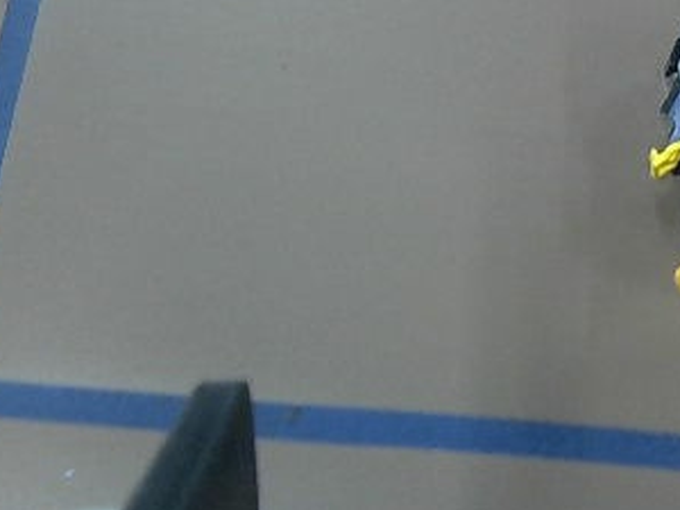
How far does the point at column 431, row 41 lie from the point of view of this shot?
Around 32.7 cm.

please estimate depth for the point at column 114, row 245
The point at column 114, row 245 sits about 31.7 cm away.

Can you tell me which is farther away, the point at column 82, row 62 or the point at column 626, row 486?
The point at column 82, row 62 sits farther back.

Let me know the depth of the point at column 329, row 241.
31.2 cm, roughly.

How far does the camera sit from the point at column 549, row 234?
It's roughly 30.7 cm from the lens.

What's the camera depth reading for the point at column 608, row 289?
Roughly 30.2 cm.

